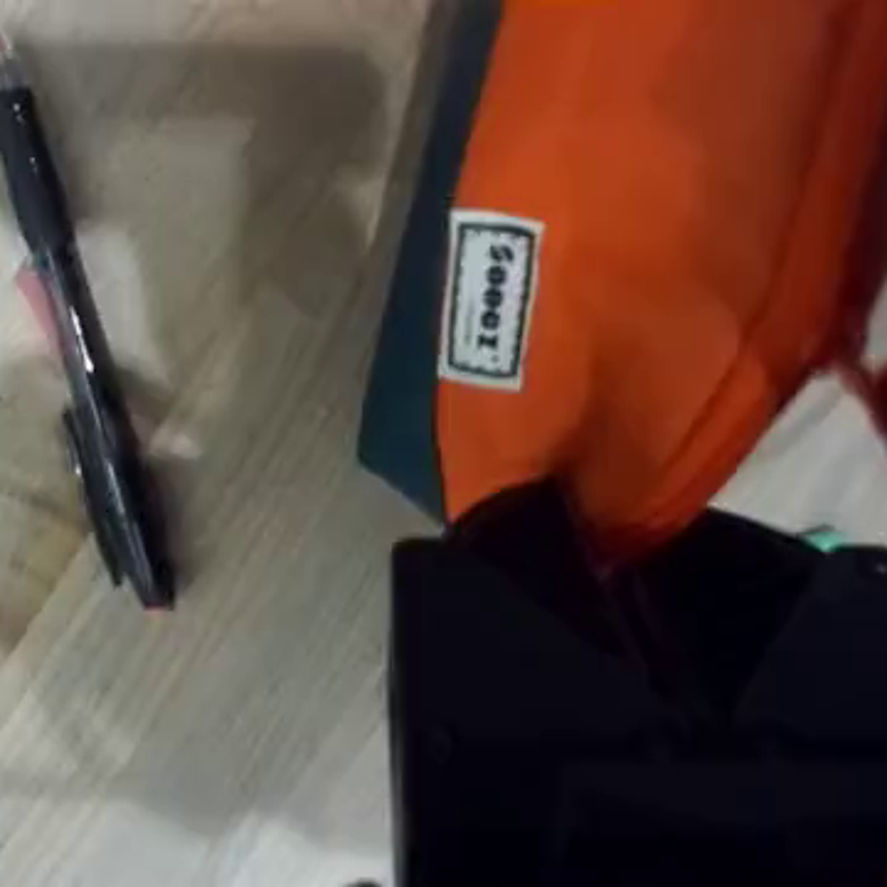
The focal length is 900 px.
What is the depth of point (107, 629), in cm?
23.9
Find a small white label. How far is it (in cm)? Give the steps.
Pixel: (489, 299)
Endpoints: (481, 385), (497, 216)
Span in the image = √((497 - 481)² + (385 - 216)²) = 170 px
Physical span ≈ 3.6 cm
Distance = focal length × physical span / span in the image = 900 × 3.6 / 170 = 19.1 cm
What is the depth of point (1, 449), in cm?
22.2
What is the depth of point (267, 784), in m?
0.263
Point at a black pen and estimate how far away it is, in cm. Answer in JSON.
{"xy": [104, 452], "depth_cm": 22.0}
